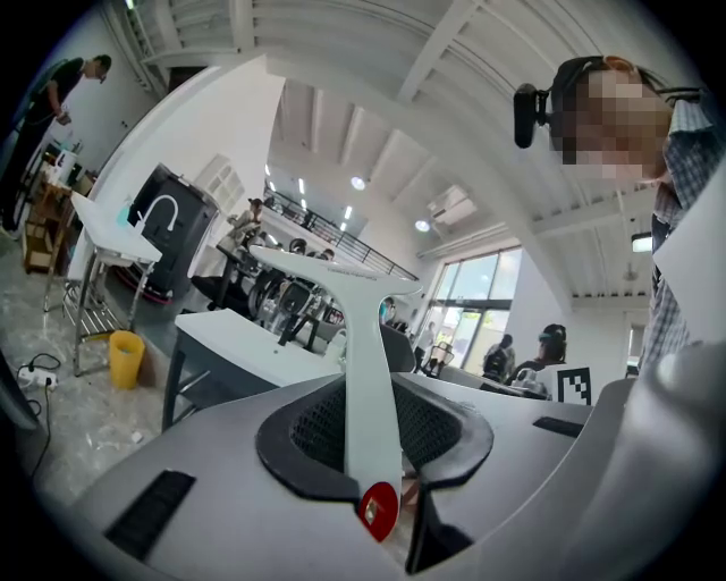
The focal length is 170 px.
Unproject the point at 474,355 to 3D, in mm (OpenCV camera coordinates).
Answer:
(2531, 1571, 3479)

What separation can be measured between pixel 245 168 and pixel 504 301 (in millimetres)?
6129

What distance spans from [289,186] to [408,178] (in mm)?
4551

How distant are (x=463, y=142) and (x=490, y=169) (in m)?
0.363

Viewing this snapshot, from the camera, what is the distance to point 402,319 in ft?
20.864

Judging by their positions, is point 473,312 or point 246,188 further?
point 473,312

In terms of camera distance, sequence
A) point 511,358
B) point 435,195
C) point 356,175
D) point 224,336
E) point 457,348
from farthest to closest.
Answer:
point 356,175
point 435,195
point 457,348
point 511,358
point 224,336

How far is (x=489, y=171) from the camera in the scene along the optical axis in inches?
46.52

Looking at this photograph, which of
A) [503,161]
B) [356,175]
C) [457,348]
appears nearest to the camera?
[503,161]

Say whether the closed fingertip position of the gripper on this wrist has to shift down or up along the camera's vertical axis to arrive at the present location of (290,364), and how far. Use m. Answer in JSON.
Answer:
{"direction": "down", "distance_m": 0.269}

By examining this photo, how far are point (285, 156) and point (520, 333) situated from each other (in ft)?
29.527

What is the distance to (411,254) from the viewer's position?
6943mm

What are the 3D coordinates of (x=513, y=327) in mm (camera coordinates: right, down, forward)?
(2808, 740, 2653)

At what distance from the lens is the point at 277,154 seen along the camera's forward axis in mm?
5271

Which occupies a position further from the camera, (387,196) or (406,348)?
(387,196)

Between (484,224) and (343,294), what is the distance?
590.1 cm

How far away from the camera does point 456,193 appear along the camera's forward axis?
4.155 m

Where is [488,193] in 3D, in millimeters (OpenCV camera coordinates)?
(1231, -966, 1387)

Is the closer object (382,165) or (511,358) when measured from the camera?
(511,358)

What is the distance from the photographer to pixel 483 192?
1.400 metres

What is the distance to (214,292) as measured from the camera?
0.969 meters

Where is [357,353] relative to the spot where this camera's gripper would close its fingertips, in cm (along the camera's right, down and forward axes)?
(-1.3, -1.7, -1.7)

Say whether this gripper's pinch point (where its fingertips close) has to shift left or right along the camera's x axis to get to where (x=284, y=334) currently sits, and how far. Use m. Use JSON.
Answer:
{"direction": "left", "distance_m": 0.418}

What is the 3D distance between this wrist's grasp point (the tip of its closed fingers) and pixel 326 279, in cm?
7.1

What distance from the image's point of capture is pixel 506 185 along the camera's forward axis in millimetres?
1208

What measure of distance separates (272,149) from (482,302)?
899.8 centimetres

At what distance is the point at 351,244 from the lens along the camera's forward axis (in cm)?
650.2
